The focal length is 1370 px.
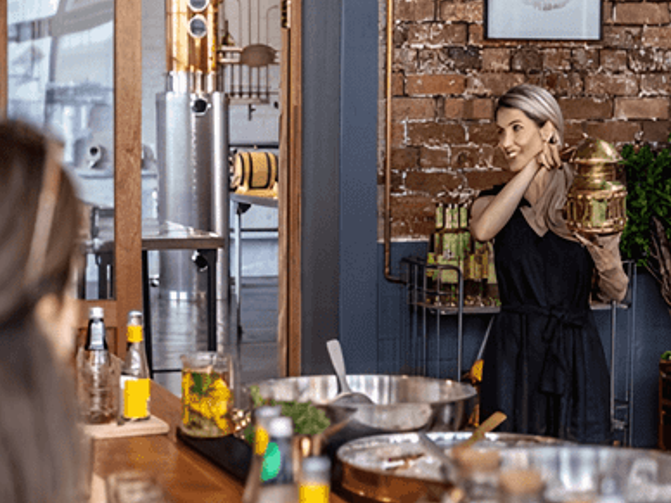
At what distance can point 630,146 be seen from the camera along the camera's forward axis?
5225 mm

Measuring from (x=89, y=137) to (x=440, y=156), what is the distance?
1365 millimetres

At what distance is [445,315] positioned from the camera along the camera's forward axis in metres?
5.13

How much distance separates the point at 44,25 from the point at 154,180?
586 cm

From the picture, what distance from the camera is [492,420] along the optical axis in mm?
2504

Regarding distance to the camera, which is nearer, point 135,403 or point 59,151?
point 59,151

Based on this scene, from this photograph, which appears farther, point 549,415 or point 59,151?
point 549,415

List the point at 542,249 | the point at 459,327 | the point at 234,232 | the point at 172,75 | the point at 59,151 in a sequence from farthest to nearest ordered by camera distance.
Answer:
the point at 234,232, the point at 172,75, the point at 459,327, the point at 542,249, the point at 59,151

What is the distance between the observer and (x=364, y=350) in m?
5.07

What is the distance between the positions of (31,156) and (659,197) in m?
4.06

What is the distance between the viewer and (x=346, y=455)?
2.28 meters

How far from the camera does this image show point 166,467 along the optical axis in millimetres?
2761

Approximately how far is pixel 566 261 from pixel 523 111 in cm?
46

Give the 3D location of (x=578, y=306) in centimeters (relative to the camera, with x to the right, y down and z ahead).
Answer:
(71, 16, 399)

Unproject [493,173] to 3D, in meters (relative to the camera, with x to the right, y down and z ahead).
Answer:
(0.60, -0.30, 5.18)

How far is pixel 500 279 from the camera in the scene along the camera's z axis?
4051 millimetres

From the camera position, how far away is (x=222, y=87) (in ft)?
38.4

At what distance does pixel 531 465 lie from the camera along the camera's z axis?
5.73 feet

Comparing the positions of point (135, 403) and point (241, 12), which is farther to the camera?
point (241, 12)

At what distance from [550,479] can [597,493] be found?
94 mm

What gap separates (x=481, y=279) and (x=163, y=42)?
923 cm

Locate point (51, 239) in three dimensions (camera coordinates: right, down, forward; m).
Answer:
(-0.25, -0.01, 1.21)

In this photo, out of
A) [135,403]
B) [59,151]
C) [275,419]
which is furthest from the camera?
[135,403]
